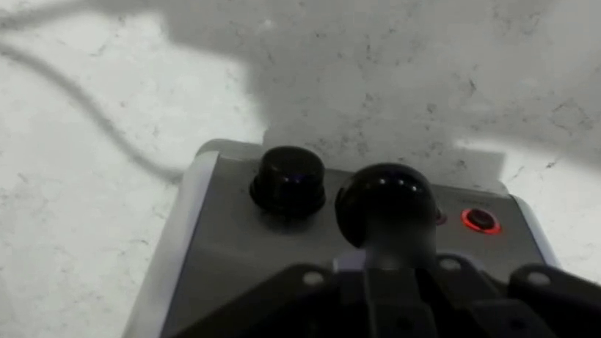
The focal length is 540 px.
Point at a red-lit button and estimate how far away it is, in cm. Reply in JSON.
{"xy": [481, 221], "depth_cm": 21.3}
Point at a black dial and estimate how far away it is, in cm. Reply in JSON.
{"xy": [290, 182], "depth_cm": 19.7}
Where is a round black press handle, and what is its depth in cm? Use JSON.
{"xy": [387, 192], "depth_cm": 16.8}
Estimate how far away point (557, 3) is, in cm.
21.3
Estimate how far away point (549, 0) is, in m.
0.212
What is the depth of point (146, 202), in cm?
28.0
